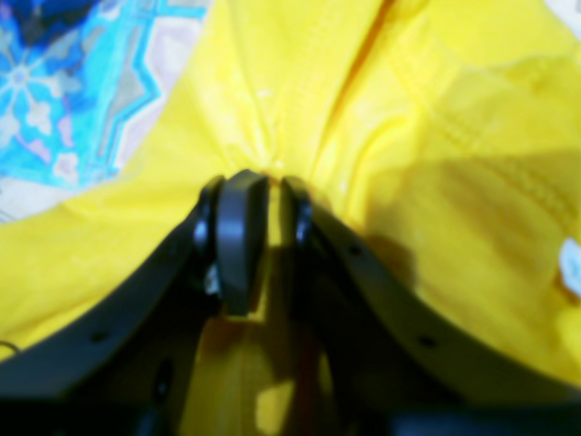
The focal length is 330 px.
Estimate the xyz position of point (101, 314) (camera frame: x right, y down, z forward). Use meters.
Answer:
(-0.036, 0.018, 0.060)

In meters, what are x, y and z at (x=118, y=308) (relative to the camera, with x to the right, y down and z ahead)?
(-0.034, 0.018, 0.062)

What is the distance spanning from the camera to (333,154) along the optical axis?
119 mm

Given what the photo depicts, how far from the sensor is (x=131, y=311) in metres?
0.061

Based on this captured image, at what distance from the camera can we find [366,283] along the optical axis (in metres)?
0.072

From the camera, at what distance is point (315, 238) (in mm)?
93

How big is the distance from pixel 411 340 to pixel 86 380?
51mm

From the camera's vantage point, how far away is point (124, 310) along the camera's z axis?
6.1 centimetres

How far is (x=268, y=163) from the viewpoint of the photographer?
0.118 meters

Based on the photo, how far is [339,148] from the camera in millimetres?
119

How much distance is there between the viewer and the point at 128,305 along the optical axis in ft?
0.206

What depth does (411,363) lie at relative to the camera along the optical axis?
0.054 meters

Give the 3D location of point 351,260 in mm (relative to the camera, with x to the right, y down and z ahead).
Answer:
(14, 10, 79)

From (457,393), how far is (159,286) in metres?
0.056
